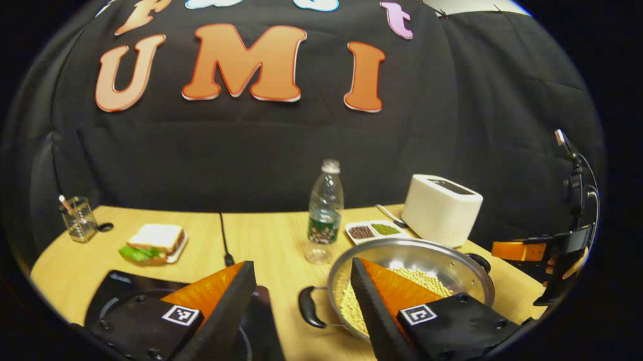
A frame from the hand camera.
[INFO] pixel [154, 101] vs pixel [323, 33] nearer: pixel [154, 101]
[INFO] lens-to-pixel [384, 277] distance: 11.6 centimeters
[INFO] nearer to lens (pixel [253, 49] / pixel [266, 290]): pixel [266, 290]
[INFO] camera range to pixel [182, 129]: 47.9 centimeters
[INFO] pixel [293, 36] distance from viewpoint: 48.8 centimeters
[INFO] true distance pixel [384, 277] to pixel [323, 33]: 74.9 centimeters
